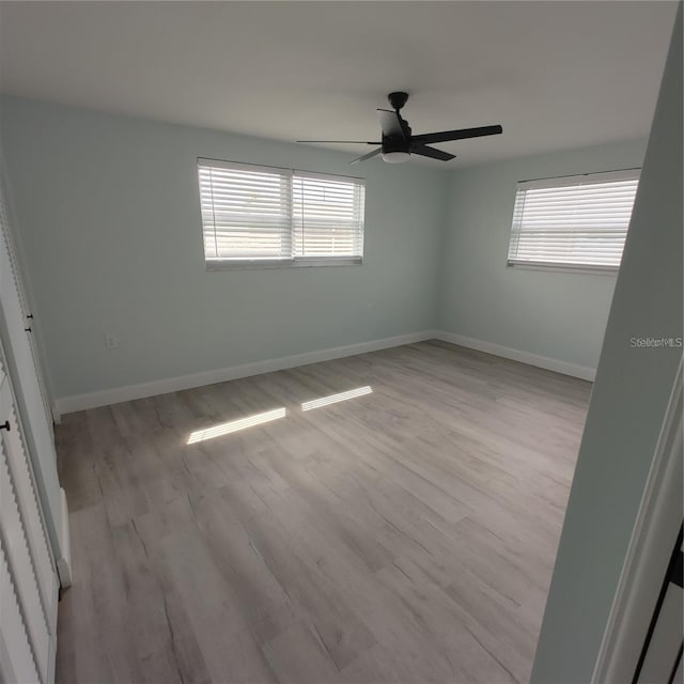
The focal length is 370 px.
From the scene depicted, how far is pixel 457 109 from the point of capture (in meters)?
2.58

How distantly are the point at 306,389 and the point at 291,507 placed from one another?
1630 millimetres

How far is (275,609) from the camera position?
1.49 m

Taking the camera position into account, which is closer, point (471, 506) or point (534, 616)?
point (534, 616)

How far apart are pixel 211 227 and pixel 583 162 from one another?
12.3ft

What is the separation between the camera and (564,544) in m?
0.83

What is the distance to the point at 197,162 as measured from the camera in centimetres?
322

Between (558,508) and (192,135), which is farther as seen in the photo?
(192,135)

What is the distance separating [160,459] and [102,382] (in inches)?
47.1

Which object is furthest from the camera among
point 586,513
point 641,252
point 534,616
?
point 534,616

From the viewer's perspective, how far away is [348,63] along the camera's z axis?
1926 mm

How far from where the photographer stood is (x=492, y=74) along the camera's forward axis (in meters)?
2.03

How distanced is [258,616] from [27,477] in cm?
99

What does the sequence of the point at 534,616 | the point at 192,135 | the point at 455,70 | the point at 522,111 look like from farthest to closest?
the point at 192,135
the point at 522,111
the point at 455,70
the point at 534,616

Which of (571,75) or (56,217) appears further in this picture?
(56,217)

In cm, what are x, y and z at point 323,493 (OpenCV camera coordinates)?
(-11, 89, 217)

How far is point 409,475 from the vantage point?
2346 millimetres

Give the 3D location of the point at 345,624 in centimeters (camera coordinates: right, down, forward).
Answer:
(1, 110, 144)

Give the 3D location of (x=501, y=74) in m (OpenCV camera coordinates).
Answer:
(0.88, -1.47, 2.03)

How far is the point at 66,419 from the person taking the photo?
9.66 feet

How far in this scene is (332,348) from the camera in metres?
4.53

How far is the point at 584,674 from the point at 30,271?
365 cm

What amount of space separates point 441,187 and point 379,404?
10.9 feet
